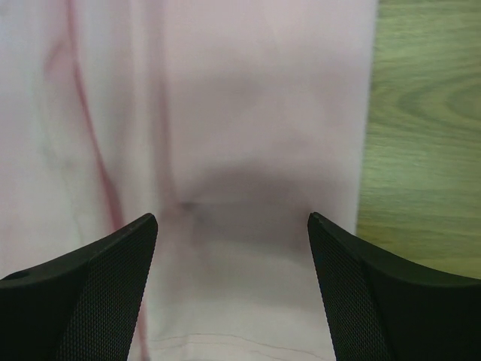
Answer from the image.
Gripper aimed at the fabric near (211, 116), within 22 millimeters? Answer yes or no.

no

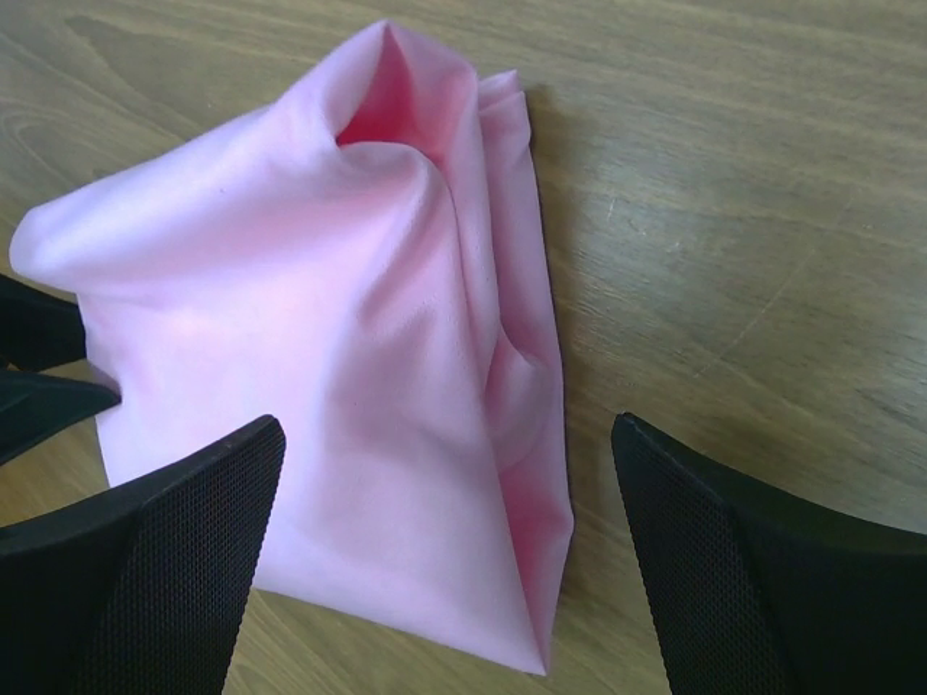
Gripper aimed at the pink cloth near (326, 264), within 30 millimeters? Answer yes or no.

no

